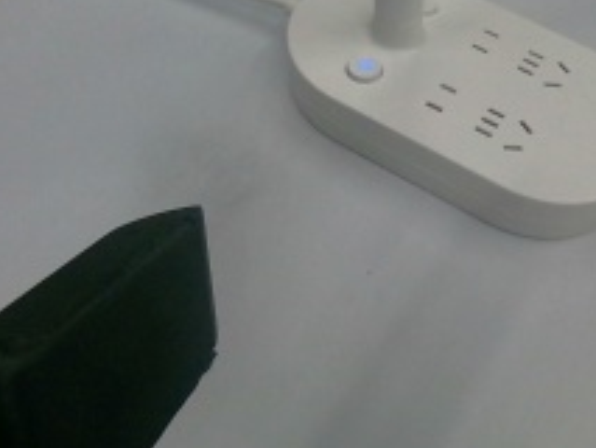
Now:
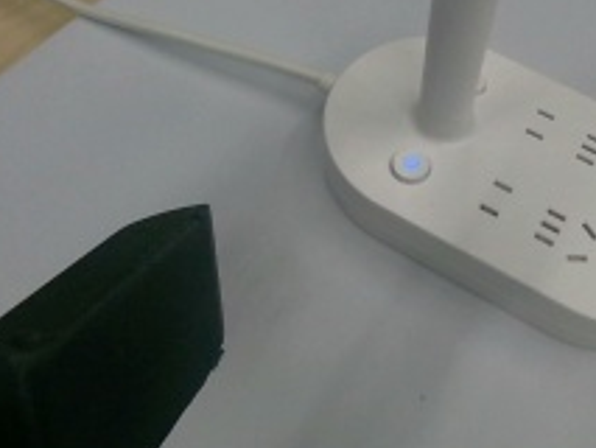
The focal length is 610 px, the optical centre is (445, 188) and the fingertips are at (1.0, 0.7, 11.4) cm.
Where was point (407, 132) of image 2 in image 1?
[363, 41]
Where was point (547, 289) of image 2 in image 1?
[485, 172]
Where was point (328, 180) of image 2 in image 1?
[290, 86]
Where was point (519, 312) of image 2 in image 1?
[459, 200]
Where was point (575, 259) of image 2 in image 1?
[511, 148]
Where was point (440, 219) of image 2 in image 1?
[389, 112]
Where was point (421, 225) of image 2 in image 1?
[371, 116]
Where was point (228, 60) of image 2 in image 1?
out of view
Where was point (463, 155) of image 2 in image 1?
[413, 61]
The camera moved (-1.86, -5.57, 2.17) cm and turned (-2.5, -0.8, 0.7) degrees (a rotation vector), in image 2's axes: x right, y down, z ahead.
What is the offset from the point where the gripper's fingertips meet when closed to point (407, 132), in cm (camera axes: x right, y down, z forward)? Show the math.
In image 1: (363, 41)
Lens distortion: small
With the camera's turn undone = (363, 41) rotated by (2.5, 0.8, -0.7) degrees = (369, 14)
Shift in y = 14 - 132 = -118 px
Pixels from centre = 14 - 188 = -174 px
Depth = (focal length * move down - pixels from centre * move ahead) / shift = (610 * (-5.57) - (-174) * 2.17) / (-118) = (-3397.7 - (-377.58)) / (-118) = -3020.12 / (-118) = 25.6 cm
Right of the camera = (x - centre x) * depth / focal length = (407 - 445) * 25.6 / 610 = -1.6 cm
Down from the camera = (y - centre y) * depth / focal length = (132 - 188) * 25.6 / 610 = -2.4 cm
From the fingertips = (right, down, depth) - fingertips = (-1.6, -2.4, 25.6) - (1.0, 0.7, 11.4) = (-2.6, -3.1, 14.2) cm
Would the fingertips close on that exact spot? no
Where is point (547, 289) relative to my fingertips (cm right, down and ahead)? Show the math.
In image 1: (485, 172)
Lens distortion: small
With the camera's turn undone = (485, 172) rotated by (2.5, 0.8, -0.7) degrees = (493, 145)
Shift in y = 145 - 289 = -144 px
Pixels from centre = 145 - 188 = -43 px
Depth = (focal length * move down - pixels from centre * move ahead) / shift = (610 * (-5.57) - (-43) * 2.17) / (-144) = (-3397.7 - (-93.31)) / (-144) = -3304.39 / (-144) = 22.9 cm
Right of the camera = (x - centre x) * depth / focal length = (547 - 445) * 22.9 / 610 = 3.8 cm
Down from the camera = (y - centre y) * depth / focal length = (289 - 188) * 22.9 / 610 = 3.8 cm
From the fingertips = (right, down, depth) - fingertips = (3.8, 3.8, 22.9) - (1.0, 0.7, 11.4) = (2.8, 3.1, 11.5) cm
Would the fingertips close on that exact spot? no
